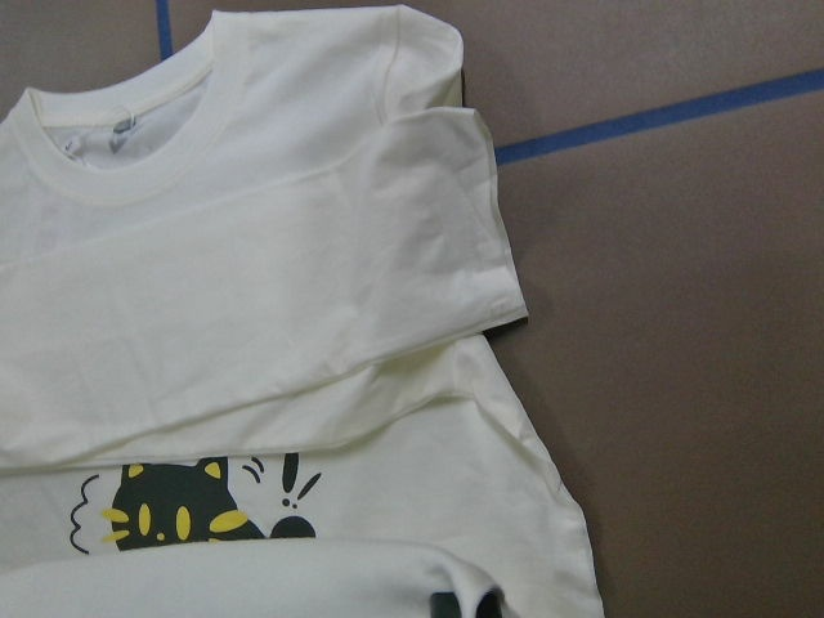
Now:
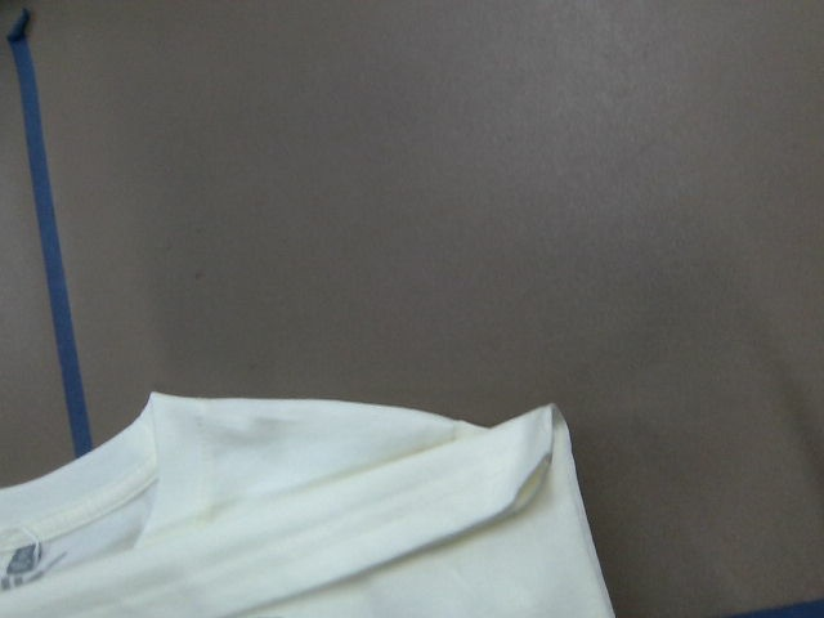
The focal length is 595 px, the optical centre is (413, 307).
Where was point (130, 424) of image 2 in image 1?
[198, 35]
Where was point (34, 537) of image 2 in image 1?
[131, 113]
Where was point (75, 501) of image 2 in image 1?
[159, 88]
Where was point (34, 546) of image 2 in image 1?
[130, 119]
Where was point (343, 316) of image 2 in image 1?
out of view
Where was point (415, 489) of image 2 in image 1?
[378, 56]
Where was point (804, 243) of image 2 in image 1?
out of view
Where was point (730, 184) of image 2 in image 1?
out of view
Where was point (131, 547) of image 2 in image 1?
[194, 112]
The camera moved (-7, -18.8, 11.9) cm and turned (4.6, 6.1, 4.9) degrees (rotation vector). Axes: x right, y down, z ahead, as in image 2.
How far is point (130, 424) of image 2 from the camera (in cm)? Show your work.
In image 1: (198, 35)
Lens distortion: small
With the camera's turn undone = (198, 35) rotated by (-4.6, -6.1, -4.9) degrees = (110, 102)
Parallax in y = 102 - 424 = -322 px
Pixels from centre = 102 - 307 = -205 px
Depth = (focal length * move down - pixels from centre * move ahead) / parallax = (595 * (-18.8) - (-205) * 11.9) / (-322) = (-11186 - (-2439.5)) / (-322) = -8746.5 / (-322) = 27.2 cm
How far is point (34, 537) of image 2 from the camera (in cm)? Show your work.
In image 1: (131, 113)
Lens distortion: small
With the camera's turn undone = (131, 113) rotated by (-4.6, -6.1, -4.9) degrees = (42, 183)
Parallax in y = 183 - 537 = -354 px
Pixels from centre = 183 - 307 = -124 px
Depth = (focal length * move down - pixels from centre * move ahead) / parallax = (595 * (-18.8) - (-124) * 11.9) / (-354) = (-11186 - (-1475.6)) / (-354) = -9710.4 / (-354) = 27.4 cm
